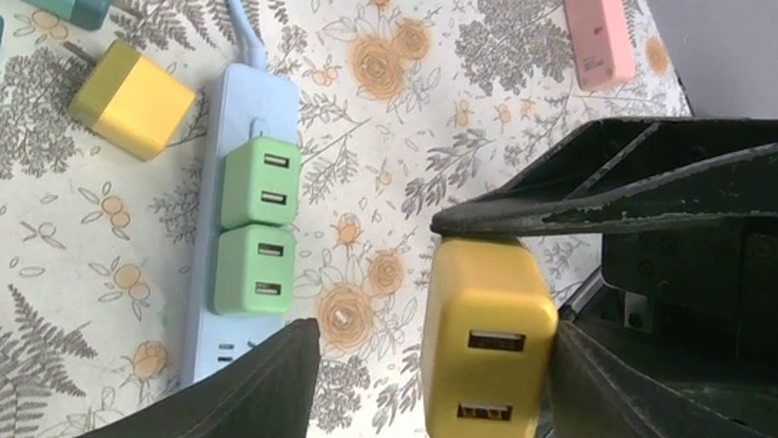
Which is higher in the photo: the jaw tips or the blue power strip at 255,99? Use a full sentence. In the photo, the blue power strip at 255,99 appears higher than the jaw tips.
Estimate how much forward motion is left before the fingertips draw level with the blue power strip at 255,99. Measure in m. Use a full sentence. The along-axis distance from the fingertips to the blue power strip at 255,99 works out to 0.197 m.
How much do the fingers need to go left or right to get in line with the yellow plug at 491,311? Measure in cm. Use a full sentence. For the fingers to line up with the yellow plug at 491,311, the hand should shift 1.3 cm right.
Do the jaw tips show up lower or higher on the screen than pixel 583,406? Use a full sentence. In the image, the jaw tips appear higher than pixel 583,406.
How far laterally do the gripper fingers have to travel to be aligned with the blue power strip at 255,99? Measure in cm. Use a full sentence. Taken left-right from the claw, the blue power strip at 255,99 is located 10.0 cm left.
